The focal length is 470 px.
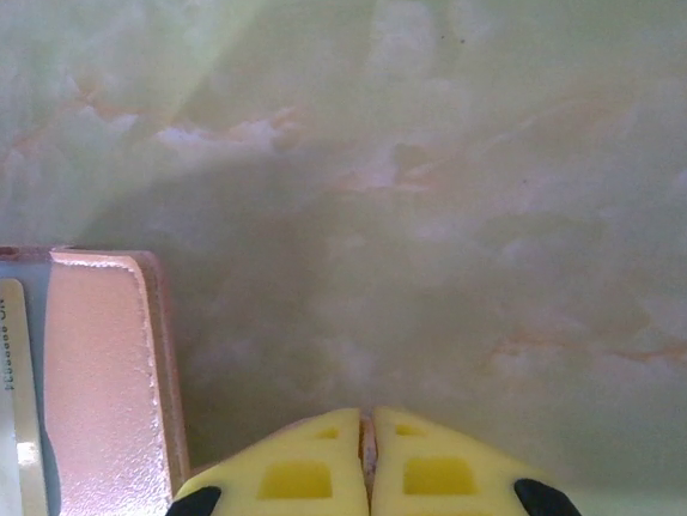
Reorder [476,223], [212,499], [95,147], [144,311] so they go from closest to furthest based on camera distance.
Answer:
[212,499], [476,223], [144,311], [95,147]

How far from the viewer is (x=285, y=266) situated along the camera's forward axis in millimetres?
104

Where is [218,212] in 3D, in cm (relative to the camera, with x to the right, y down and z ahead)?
(-3.0, -1.1, 11.1)

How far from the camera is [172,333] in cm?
11.8

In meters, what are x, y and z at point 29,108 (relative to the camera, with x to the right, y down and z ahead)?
(-0.094, -0.045, 0.141)

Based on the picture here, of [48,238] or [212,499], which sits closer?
[212,499]

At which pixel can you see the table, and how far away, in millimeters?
(450, 140), 87 millimeters

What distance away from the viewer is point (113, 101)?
0.125 metres

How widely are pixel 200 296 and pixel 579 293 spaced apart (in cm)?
8.4

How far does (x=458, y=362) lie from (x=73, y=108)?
0.124 meters

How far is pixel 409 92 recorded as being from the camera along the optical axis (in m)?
0.089

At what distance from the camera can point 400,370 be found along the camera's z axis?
9.3 cm

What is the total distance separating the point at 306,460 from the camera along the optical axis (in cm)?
7.2

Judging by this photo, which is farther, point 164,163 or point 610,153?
point 164,163

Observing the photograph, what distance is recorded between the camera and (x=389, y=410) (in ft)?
0.292

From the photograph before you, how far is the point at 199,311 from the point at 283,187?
0.125 ft

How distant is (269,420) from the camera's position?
108 millimetres

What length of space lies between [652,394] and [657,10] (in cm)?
6.2
